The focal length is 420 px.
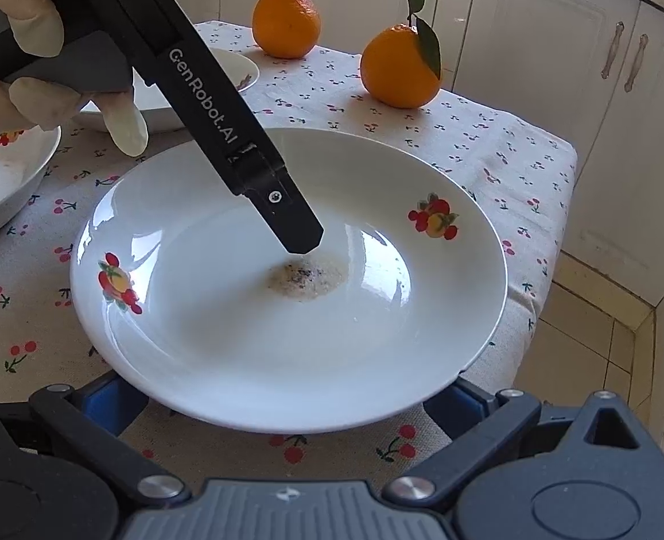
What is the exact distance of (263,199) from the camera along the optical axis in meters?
0.15

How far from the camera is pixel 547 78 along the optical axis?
83.5 centimetres

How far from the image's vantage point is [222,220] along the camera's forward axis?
192 mm

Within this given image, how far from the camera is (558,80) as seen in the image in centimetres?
82.1

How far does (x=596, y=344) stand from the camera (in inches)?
37.25

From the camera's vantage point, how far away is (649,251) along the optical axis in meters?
0.88

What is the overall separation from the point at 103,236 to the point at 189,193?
5.1 centimetres

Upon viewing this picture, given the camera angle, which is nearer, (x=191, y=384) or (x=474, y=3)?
(x=191, y=384)

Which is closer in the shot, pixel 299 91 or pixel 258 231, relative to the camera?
pixel 258 231

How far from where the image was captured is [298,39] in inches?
17.23

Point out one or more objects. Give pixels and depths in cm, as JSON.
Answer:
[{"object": "brownish stain", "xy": [308, 278], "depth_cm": 17.7}, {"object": "white deep plate", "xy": [245, 330], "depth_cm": 15.6}]

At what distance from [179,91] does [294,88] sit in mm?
301

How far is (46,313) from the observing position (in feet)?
0.54

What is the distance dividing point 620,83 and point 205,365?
3.337 feet

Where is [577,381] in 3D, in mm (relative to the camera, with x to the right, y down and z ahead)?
(579, 257, 861)

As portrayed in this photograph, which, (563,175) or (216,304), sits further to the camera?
(563,175)

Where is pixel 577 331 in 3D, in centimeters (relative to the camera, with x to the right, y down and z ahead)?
(64.1, 15.8, 97.2)

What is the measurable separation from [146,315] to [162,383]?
1.76 inches
